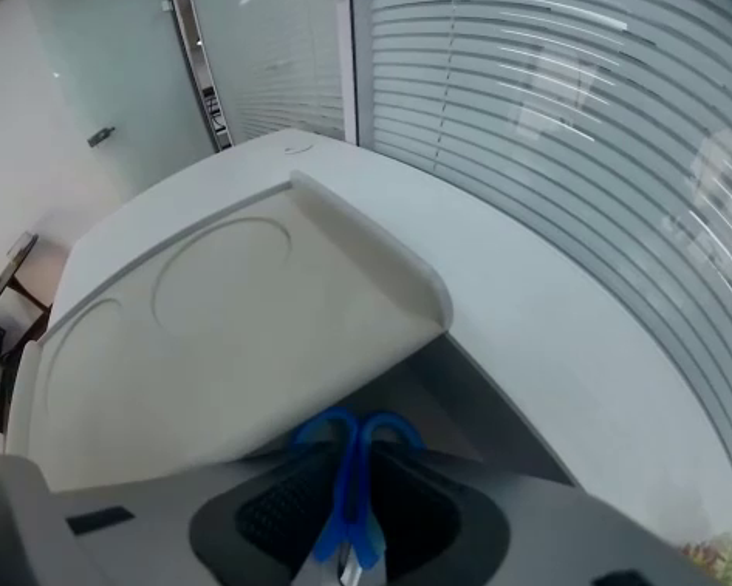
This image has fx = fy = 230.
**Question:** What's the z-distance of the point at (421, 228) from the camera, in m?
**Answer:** 0.248 m.

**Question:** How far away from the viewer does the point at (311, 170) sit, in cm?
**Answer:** It's roughly 34.3 cm from the lens.

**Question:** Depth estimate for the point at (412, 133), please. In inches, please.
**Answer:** Roughly 13.9 in from the viewpoint.

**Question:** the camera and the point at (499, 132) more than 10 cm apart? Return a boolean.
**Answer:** true

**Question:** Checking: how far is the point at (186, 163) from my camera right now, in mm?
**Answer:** The camera is 1530 mm from the point at (186, 163).

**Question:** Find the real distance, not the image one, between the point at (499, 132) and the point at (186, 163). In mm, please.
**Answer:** They're about 2241 mm apart.

